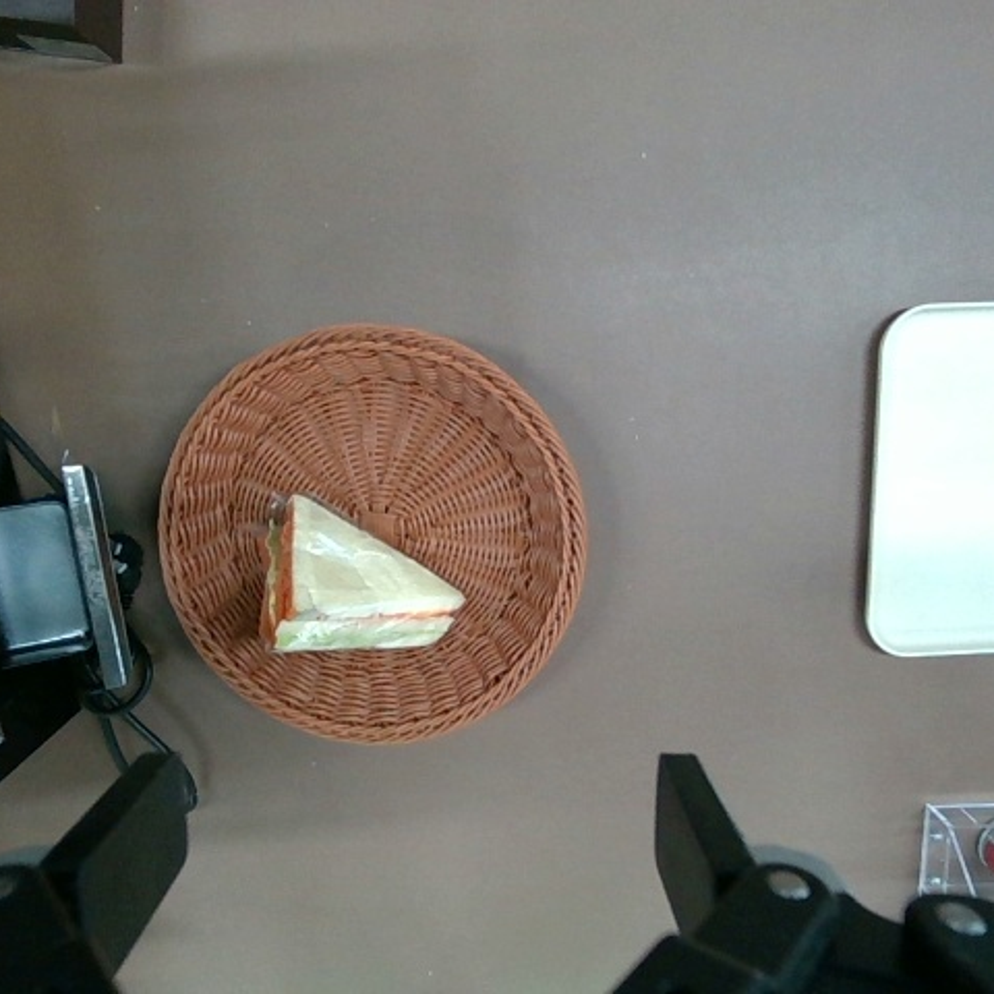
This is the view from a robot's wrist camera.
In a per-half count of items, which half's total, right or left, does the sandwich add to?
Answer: left
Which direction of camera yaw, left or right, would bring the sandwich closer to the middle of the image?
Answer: left
